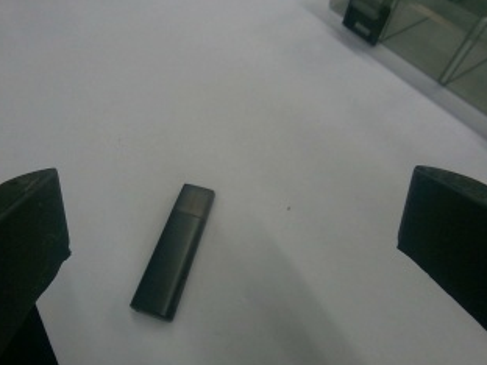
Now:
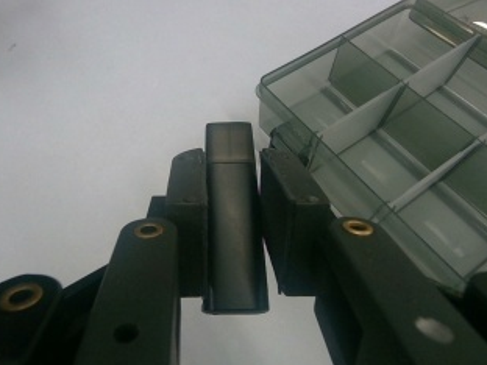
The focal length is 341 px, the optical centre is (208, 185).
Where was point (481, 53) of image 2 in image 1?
out of view
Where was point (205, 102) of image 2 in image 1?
out of view
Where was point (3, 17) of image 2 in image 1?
out of view
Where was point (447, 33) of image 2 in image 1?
out of view
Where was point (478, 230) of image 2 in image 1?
out of view
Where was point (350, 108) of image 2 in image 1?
out of view
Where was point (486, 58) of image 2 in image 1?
out of view
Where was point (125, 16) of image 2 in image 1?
out of view
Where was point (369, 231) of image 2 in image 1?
on the gripper
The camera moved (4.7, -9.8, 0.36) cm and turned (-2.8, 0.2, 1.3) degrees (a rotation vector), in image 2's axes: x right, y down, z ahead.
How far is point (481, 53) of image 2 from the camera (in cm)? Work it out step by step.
In image 1: out of view, so can't triangulate
Depth ≈ 20.4 cm
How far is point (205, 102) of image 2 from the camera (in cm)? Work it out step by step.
In image 1: out of view, so can't triangulate
Depth ≈ 24.0 cm
